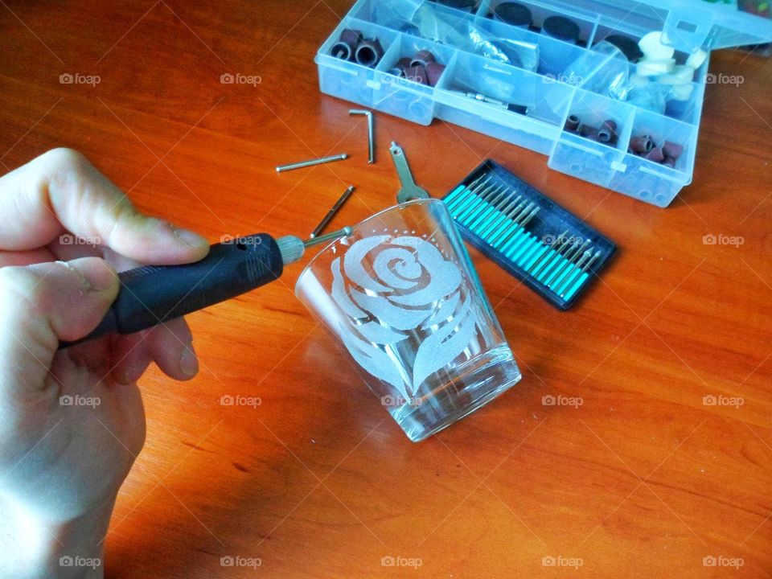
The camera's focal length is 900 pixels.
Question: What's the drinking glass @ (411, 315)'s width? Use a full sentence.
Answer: To grasp the drinking glass @ (411, 315), the gripper must open about 6.5 cm.

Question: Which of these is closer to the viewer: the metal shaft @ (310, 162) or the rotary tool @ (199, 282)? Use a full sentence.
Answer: Between the metal shaft @ (310, 162) and the rotary tool @ (199, 282), the one closer to the camera is the rotary tool.

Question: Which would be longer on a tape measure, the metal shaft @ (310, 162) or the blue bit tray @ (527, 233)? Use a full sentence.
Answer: Of the two objects, the metal shaft @ (310, 162) and the blue bit tray @ (527, 233), the larger is the blue bit tray.

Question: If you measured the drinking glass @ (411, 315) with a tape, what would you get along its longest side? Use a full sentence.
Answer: Measured end to end, the drinking glass @ (411, 315) is approximately 9.6 cm.

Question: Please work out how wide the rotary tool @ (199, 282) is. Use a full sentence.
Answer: Width-wise, the rotary tool @ (199, 282) comes in at 1.9 cm.

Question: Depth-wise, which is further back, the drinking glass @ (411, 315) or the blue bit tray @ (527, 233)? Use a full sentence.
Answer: Given the drinking glass @ (411, 315) and the blue bit tray @ (527, 233), the farther one from the lens is the blue bit tray.

